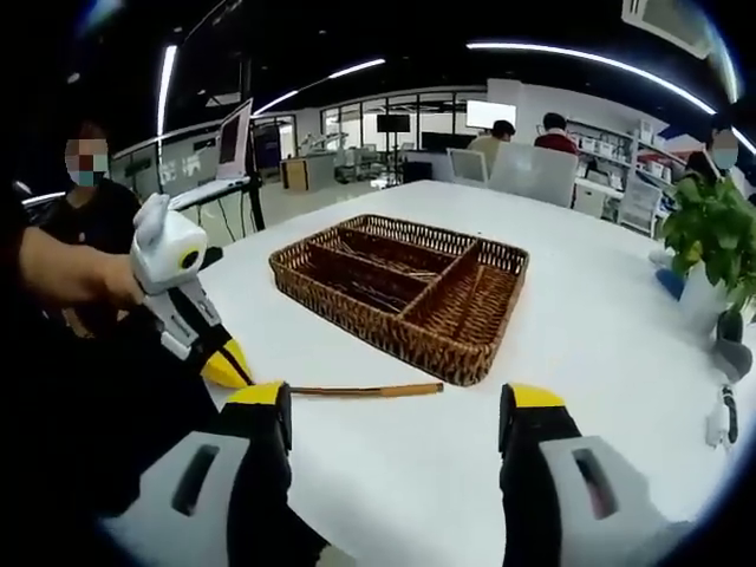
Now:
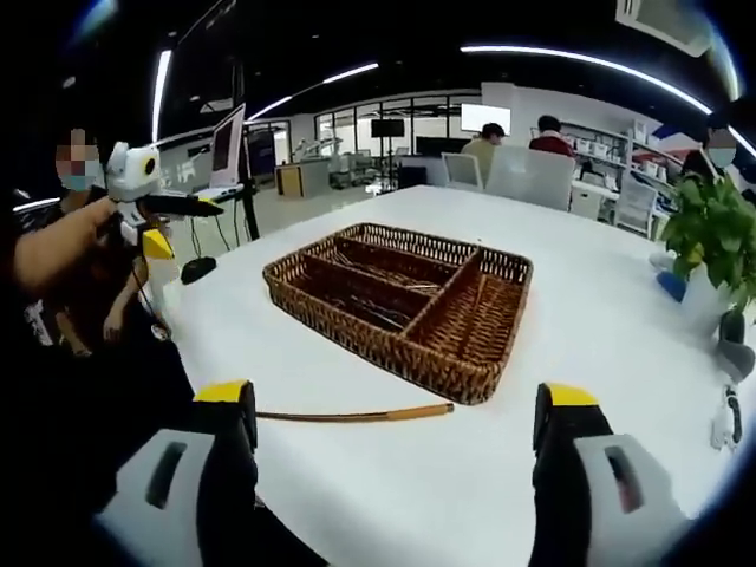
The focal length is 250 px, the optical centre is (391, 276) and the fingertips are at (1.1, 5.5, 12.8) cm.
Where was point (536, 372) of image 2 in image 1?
[529, 358]
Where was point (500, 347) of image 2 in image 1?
[493, 332]
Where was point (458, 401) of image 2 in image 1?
[450, 382]
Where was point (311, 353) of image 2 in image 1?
[312, 334]
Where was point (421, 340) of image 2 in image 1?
[418, 323]
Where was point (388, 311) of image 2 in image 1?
[387, 297]
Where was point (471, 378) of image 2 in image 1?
[464, 358]
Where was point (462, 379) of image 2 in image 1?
[455, 359]
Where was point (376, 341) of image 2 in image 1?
[375, 324]
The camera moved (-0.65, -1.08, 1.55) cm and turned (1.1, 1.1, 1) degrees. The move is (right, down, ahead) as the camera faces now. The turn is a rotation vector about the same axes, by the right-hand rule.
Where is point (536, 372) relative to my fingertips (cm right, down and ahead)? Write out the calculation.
Match in image 1: (529, 358)
Lens distortion: too large to triangulate
Depth: about 23.3 cm
Right of the camera: about 16.5 cm
Down from the camera: about 10.9 cm
From the fingertips = (right, down, depth) - fingertips = (16.5, 10.9, 23.3) - (1.1, 5.5, 12.8) = (15.4, 5.4, 10.5) cm
Between the fingers? no
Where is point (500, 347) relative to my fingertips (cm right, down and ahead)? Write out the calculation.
Match in image 1: (493, 332)
Lens distortion: too large to triangulate
Depth: about 25.9 cm
Right of the camera: about 12.5 cm
Down from the camera: about 8.2 cm
From the fingertips = (right, down, depth) - fingertips = (12.5, 8.2, 25.9) - (1.1, 5.5, 12.8) = (11.4, 2.7, 13.1) cm
Between the fingers? no
